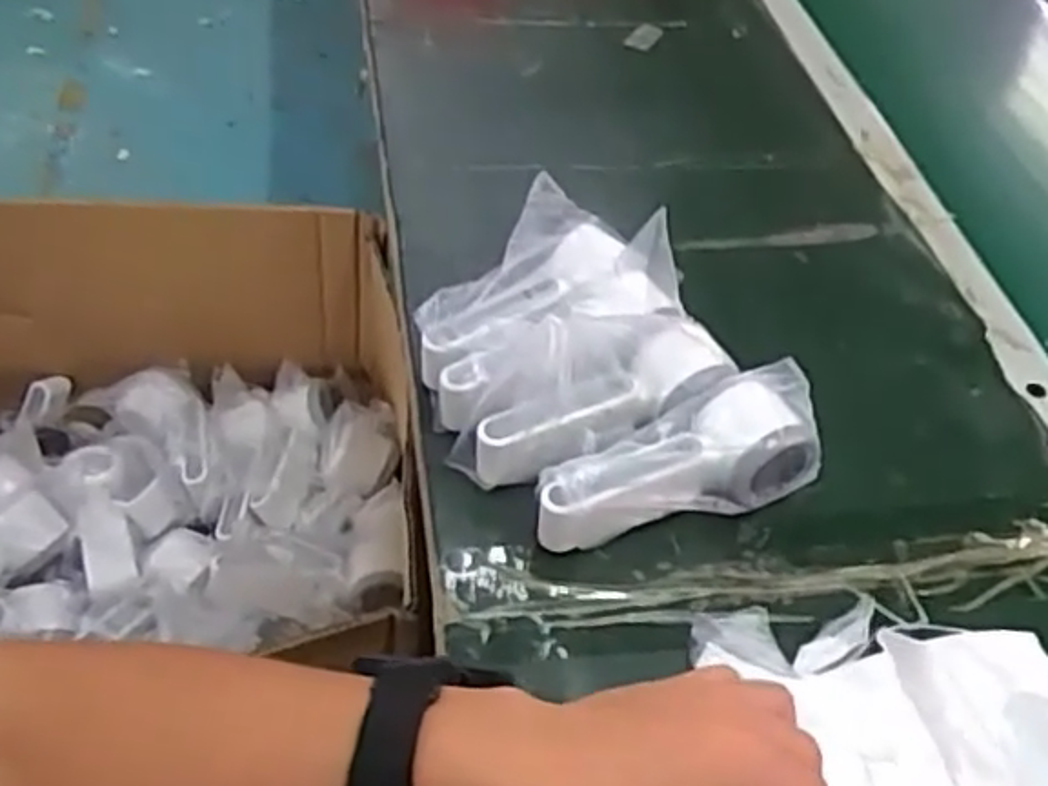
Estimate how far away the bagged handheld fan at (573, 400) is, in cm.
63.2
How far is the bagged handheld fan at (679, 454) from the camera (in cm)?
61.7
